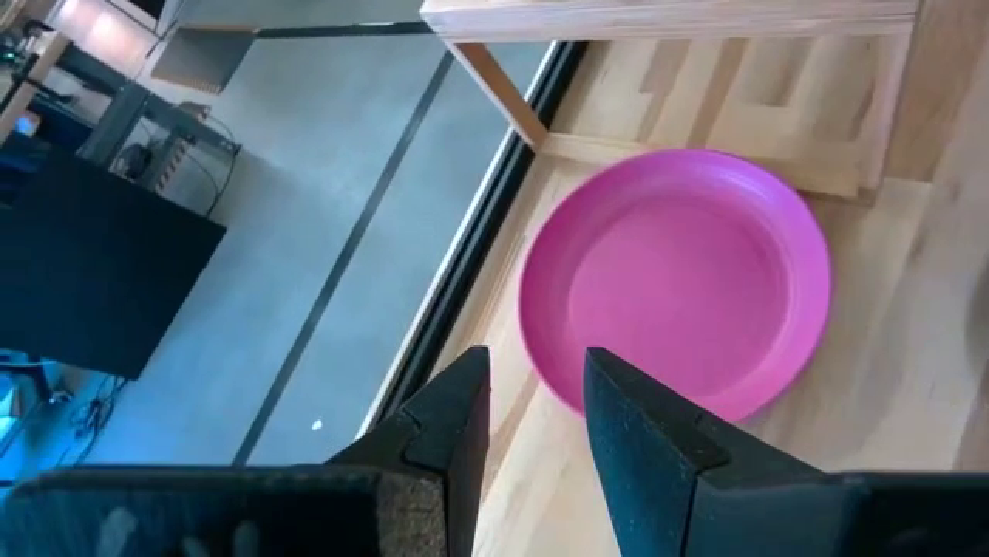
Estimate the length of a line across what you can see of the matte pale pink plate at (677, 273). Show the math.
Actual size ≈ 19.1 cm
Edge pixels: (524, 275), (828, 291)
Apparent size = √((828 − 524)² + (291 − 275)²) = 304 px
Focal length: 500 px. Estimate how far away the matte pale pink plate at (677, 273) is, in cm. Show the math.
Distance = focal length × actual size / apparent size = 500 × 19.1 / 304 = 31.4 cm
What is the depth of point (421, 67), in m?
2.156
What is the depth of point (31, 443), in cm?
272.6
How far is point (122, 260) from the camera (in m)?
2.215
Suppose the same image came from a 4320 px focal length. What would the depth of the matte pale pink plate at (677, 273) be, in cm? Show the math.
Distance = focal length × actual size / apparent size = 4320 × 19.1 / 304 = 271.4 cm
